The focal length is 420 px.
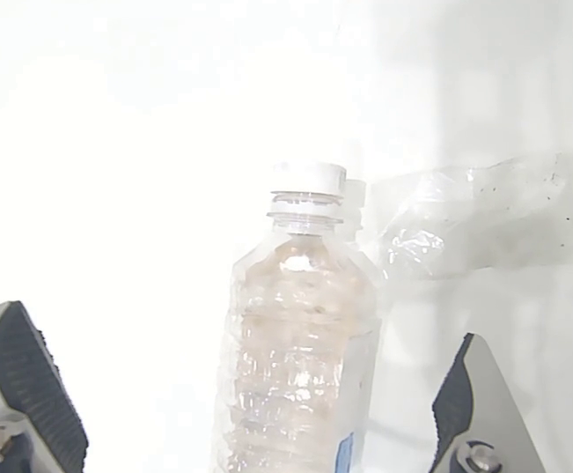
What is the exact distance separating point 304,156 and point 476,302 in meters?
0.10

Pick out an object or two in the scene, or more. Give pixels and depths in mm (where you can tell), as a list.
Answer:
- crumpled clear plastic bag (543,218)
- table (137,70): 228 mm
- clear plastic bottle (297,378)

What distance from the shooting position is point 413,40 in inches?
7.88

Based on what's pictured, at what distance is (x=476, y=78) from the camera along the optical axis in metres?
0.20

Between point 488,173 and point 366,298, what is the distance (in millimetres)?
74

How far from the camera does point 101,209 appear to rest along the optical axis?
235 mm

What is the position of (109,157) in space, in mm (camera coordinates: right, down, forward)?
(-97, -44, 233)

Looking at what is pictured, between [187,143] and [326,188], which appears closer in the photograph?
[326,188]

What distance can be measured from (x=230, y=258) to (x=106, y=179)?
84mm

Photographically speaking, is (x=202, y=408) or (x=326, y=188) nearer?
(x=326, y=188)

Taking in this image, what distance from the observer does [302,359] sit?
0.20 metres

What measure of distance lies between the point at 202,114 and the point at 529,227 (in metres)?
0.16

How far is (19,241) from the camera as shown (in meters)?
0.25

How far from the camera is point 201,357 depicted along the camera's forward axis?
0.22 m

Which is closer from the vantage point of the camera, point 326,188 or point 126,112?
point 326,188

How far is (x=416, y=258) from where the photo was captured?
20.1cm

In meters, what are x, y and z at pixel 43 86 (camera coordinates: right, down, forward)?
(-0.137, -0.085, 0.242)

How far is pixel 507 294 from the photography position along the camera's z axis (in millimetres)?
193
